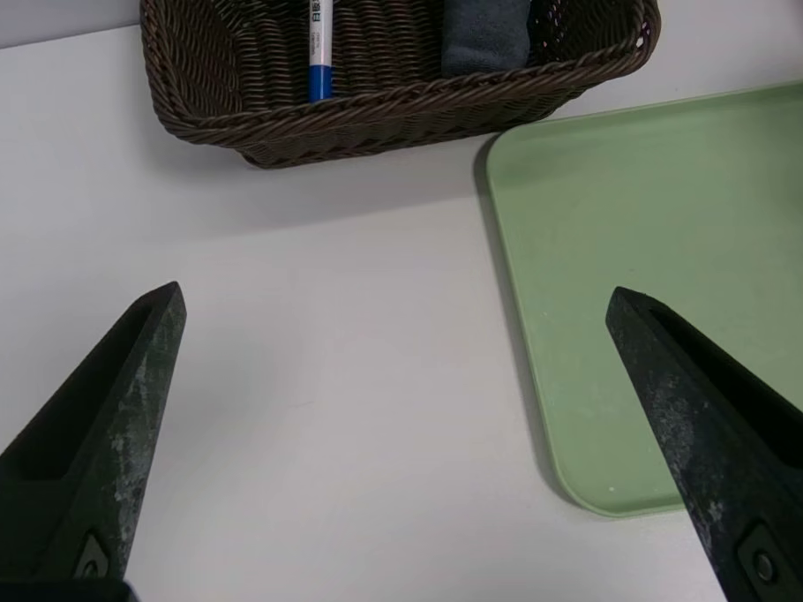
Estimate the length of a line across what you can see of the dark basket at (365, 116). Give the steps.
Real size ≈ 26.1 cm
Edges: (149, 84), (597, 84)
Size in pixels = 597 - 149 = 448 px
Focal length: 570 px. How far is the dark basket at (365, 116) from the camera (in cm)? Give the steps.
Distance from the camera = focal length * real size / size in pixels = 570 * 26.1 / 448 = 33.2 cm
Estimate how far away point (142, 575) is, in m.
0.349
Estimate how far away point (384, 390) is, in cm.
37.1
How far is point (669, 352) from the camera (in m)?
0.101
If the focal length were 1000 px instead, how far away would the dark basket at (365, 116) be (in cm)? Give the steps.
Distance from the camera = focal length * real size / size in pixels = 1000 * 26.1 / 448 = 58.3 cm
